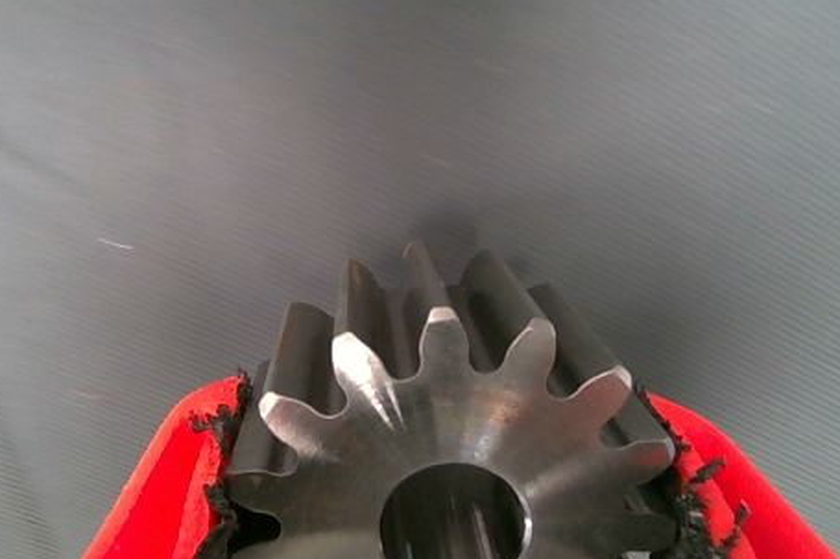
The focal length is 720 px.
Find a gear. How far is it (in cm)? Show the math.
Location: (453, 504)
Endpoints: (235, 458), (671, 458)
Span in the image = 671 - 235 = 436 px
Actual span: about 4.5 cm
Depth = focal length * actual span / span in the image = 720 * 4.5 / 436 = 7.4 cm
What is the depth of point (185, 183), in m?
0.115
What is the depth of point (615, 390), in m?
0.073
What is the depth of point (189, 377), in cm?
12.8
